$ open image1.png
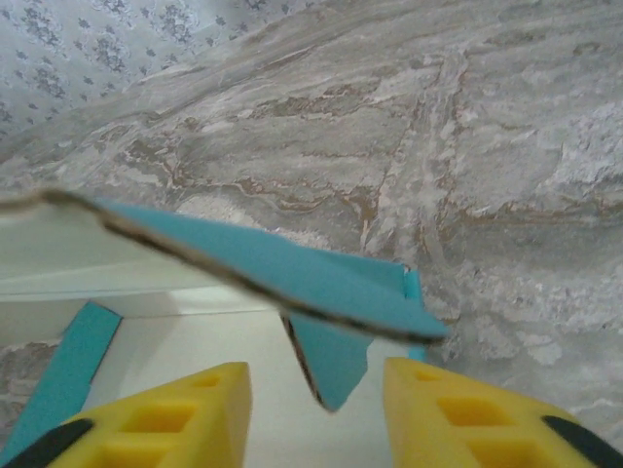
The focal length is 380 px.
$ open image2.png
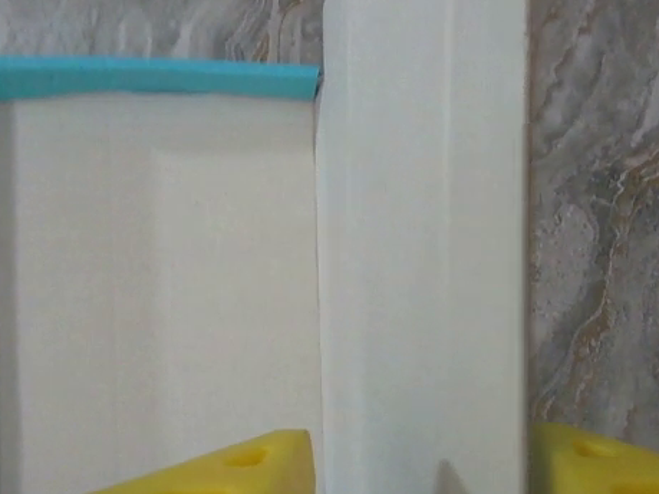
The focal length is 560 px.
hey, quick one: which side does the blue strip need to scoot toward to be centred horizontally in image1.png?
right
